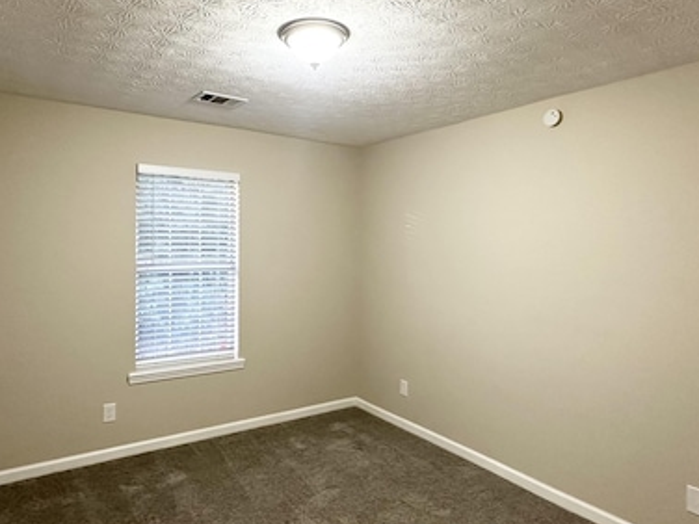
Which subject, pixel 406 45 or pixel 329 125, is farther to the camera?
pixel 329 125

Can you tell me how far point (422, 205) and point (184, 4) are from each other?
8.38 feet

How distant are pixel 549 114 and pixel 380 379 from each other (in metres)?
2.62

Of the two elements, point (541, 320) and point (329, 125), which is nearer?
point (541, 320)

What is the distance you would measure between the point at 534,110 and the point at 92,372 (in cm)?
344

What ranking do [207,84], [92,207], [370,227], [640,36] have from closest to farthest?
1. [640,36]
2. [207,84]
3. [92,207]
4. [370,227]

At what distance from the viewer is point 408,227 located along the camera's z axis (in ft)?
13.8

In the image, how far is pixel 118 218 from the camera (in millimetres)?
3442

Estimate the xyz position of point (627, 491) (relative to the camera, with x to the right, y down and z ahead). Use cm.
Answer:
(149, 124, 280)

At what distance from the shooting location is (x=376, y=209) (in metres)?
4.52

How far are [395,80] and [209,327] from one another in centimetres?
237

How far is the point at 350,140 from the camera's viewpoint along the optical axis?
4.36 meters

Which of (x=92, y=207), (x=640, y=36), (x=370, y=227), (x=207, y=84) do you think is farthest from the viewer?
(x=370, y=227)

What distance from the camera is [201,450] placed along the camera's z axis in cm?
366

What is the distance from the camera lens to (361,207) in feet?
15.4

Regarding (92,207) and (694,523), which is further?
(92,207)

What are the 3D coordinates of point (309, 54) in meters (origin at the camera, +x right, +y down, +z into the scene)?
(-0.19, -0.94, 2.23)

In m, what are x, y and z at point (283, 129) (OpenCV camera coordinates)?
(-0.54, -1.07, 3.96)

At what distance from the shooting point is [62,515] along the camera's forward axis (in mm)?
2731

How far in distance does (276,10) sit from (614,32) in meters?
1.43

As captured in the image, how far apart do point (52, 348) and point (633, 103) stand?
3.81 m

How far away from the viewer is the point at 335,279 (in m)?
4.60

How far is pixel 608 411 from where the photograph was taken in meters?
2.89
